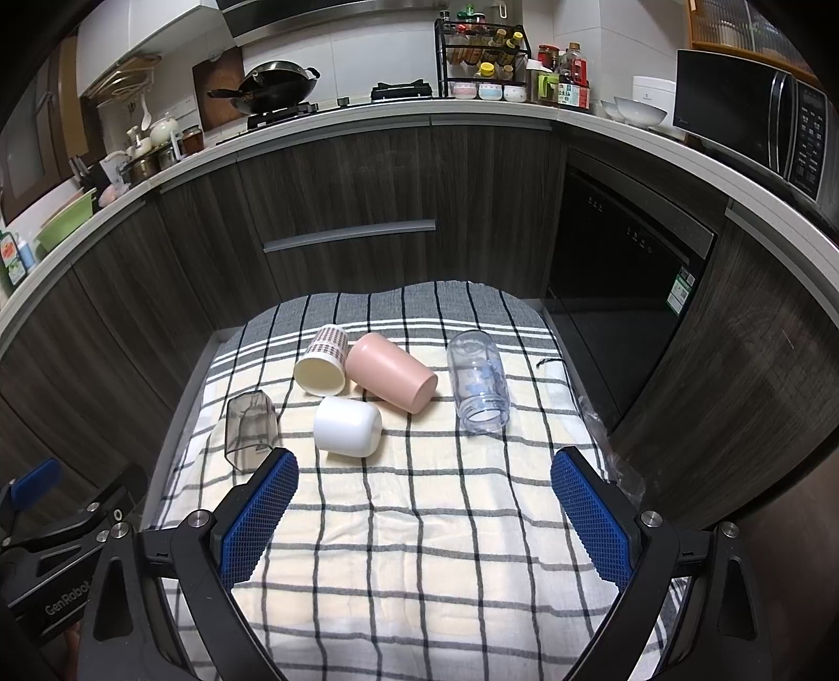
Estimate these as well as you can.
Q1. The white cup @ (348, 426) remains still. In the picture, must the dishwasher @ (619, 273) travel down or up to get to it?
A1. down

Q2. i want the patterned cream cup @ (322, 361) where the pink cup @ (392, 371) is. how far left/right, up/down and forward/back in camera terms? [cm] Positive means right and up and forward.
A2. [+9.3, -1.2, -1.1]

Q3. The dishwasher @ (619, 273) stays put while the pink cup @ (392, 371) is moved to it. Is that move closer to the camera or farther from the camera?
A3. farther

Q4. Consider the pink cup @ (392, 371). Is the smoky square cup @ (250, 426) to its right or its left in the image?
A4. left

